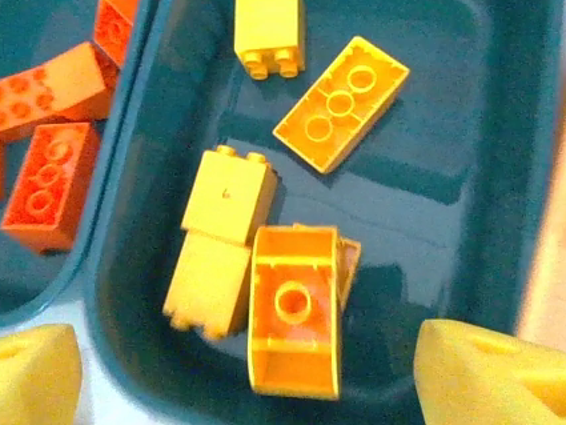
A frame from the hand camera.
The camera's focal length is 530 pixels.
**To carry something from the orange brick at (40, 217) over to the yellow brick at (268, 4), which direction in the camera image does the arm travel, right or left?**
Right.

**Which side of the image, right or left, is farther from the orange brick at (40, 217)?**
Right.

